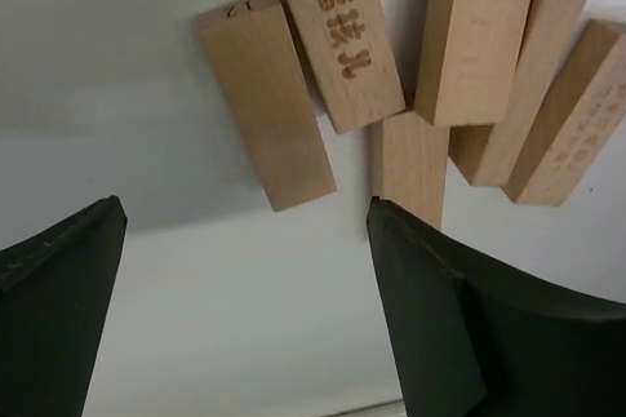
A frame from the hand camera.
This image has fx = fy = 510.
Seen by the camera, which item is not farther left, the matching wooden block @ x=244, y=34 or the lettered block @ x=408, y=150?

the lettered block

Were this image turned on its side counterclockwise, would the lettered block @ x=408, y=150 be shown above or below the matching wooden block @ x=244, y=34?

above

